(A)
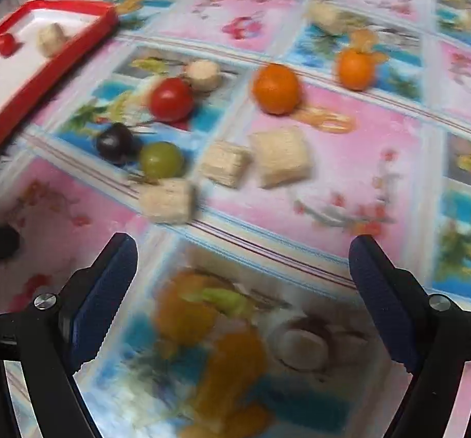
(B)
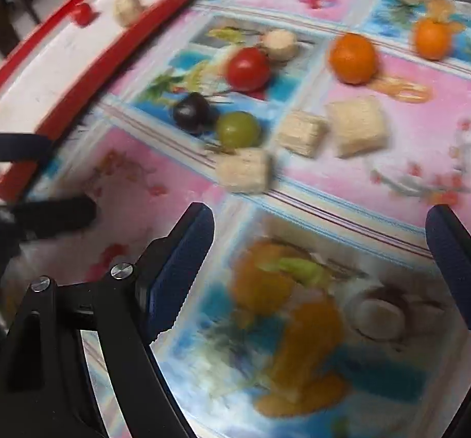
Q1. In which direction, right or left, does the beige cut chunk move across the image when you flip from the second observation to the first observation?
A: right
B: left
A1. B

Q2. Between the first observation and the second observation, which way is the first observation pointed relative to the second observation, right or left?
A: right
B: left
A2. A

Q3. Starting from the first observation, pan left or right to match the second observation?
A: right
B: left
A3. B

